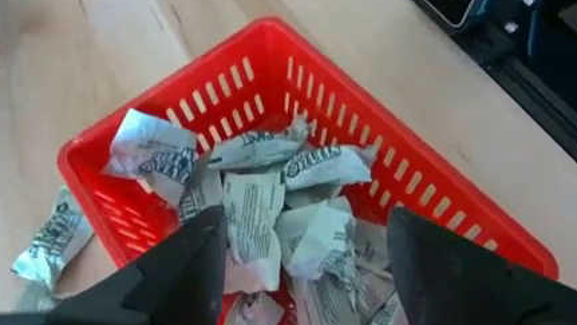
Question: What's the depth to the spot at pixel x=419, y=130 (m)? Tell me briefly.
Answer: It's roughly 0.230 m from the lens.

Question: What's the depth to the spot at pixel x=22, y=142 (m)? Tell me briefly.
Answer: Maybe 0.237 m.

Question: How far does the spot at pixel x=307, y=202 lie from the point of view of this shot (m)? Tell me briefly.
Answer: Somewhere near 0.192 m.

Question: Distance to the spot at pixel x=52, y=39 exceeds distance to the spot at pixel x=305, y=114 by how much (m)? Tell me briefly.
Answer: Depth difference is 0.059 m.

